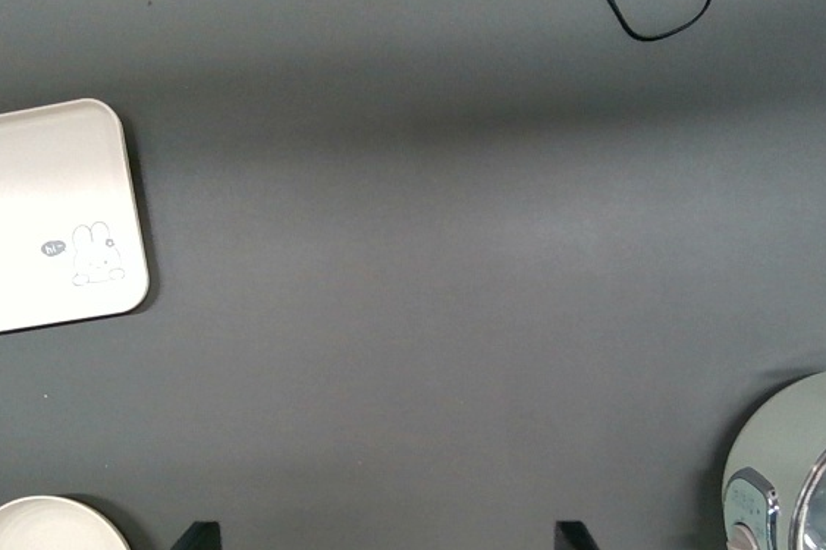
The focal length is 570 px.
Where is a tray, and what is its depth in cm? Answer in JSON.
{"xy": [28, 220], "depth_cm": 60.0}
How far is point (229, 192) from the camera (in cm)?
58.5
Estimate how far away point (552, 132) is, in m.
0.556
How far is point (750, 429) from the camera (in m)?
0.522
